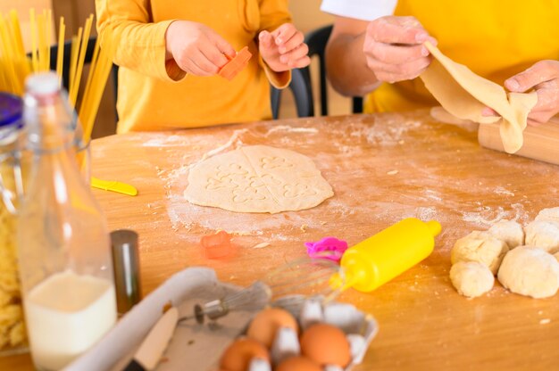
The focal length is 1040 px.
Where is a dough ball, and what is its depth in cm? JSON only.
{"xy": [479, 250], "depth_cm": 116.9}
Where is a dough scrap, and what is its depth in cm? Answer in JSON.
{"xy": [257, 181], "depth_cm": 142.0}
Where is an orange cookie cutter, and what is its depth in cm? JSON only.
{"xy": [236, 64], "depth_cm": 145.2}
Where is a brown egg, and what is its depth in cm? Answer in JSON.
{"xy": [271, 325], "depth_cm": 96.2}
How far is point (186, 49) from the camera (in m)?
1.471
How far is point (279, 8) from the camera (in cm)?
173.1
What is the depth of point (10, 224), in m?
1.008
